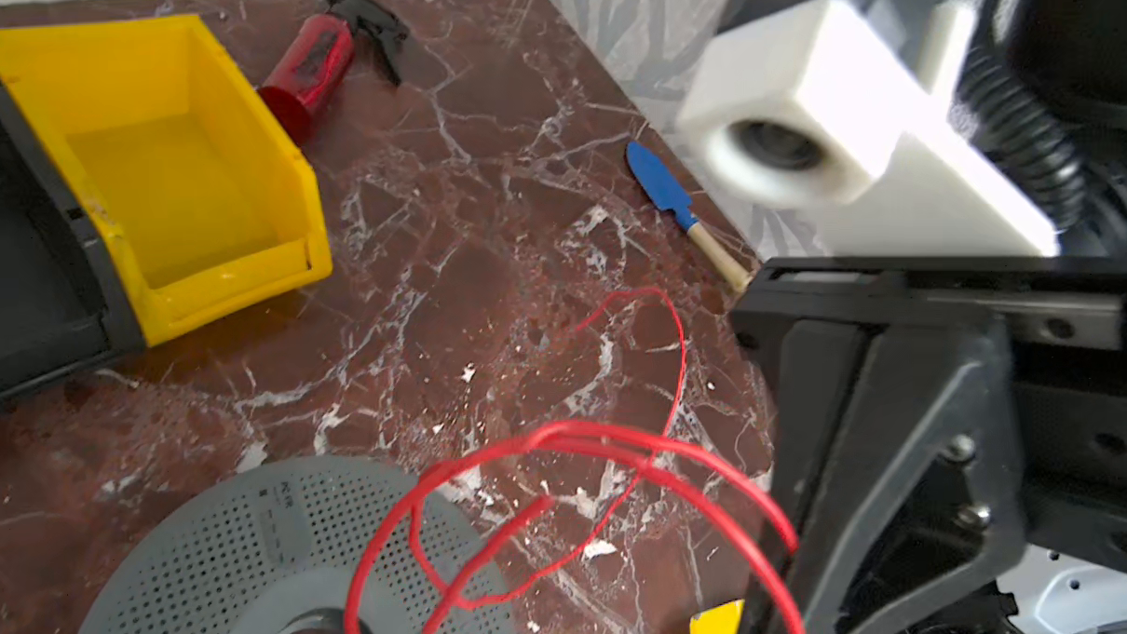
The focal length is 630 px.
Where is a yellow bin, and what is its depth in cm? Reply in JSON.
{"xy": [184, 169], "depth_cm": 45.3}
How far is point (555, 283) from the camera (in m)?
0.573
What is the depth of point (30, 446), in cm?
34.0
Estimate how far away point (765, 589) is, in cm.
13.6
